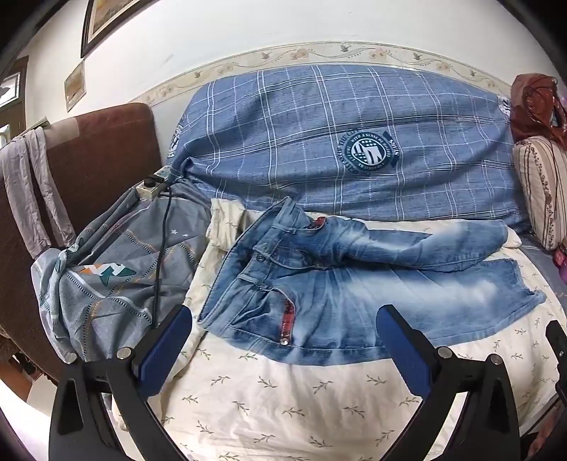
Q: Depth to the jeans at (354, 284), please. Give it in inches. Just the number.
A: 13.1
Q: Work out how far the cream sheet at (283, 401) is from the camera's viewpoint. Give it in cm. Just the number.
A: 20.8
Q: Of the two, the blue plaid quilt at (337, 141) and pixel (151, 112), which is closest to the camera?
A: blue plaid quilt at (337, 141)
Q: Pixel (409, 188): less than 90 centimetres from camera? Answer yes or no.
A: Yes.
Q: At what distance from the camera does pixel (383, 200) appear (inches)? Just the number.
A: 18.8
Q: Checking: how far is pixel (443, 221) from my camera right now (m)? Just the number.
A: 0.434
